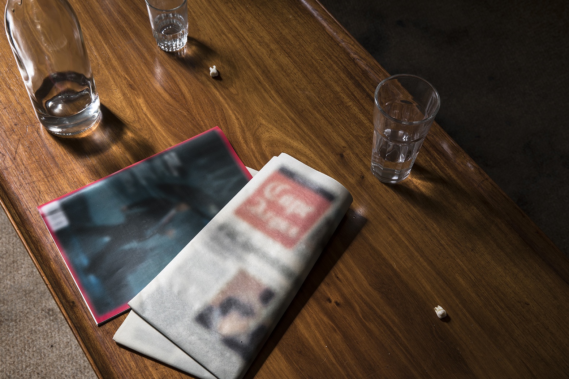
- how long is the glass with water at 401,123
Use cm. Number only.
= 13.3
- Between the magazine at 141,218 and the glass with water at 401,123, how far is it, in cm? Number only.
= 31.4
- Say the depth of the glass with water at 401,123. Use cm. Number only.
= 75.6
